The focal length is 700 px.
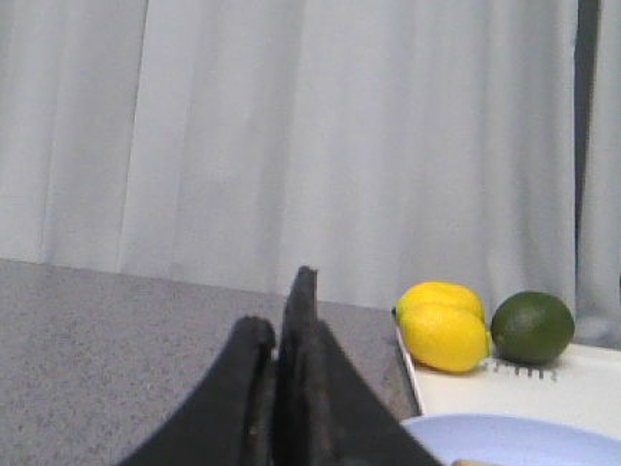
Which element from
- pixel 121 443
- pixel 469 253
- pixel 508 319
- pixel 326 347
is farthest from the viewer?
pixel 469 253

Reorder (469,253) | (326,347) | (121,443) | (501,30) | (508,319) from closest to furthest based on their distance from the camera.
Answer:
(326,347) < (121,443) < (508,319) < (501,30) < (469,253)

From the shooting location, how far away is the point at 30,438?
404 millimetres

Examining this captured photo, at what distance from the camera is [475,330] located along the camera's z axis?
60.0cm

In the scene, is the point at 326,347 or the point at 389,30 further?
the point at 389,30

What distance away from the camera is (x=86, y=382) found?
1.618 feet

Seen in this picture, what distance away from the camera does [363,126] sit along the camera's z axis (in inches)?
30.72

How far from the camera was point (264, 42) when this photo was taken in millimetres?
766

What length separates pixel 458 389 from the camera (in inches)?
22.72

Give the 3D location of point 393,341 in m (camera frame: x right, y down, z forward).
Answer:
(0.081, 0.106, 0.691)

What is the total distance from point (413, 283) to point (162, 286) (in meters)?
0.285

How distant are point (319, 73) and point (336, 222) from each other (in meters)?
0.168

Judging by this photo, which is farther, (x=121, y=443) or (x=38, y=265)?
(x=38, y=265)

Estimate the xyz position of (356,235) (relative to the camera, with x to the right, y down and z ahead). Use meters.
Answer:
(0.052, 0.003, 0.804)

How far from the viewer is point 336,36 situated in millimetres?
765

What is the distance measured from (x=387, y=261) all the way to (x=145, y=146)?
0.304 m

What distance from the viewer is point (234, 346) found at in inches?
4.34

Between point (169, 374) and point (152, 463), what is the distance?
46.9 centimetres

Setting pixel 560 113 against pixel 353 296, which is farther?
pixel 353 296

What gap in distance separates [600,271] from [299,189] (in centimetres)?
34.9

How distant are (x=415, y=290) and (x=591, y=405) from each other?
0.571 ft

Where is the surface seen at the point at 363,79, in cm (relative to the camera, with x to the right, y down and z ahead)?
(5.8, -16.9, 77.1)

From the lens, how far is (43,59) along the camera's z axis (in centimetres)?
76.7
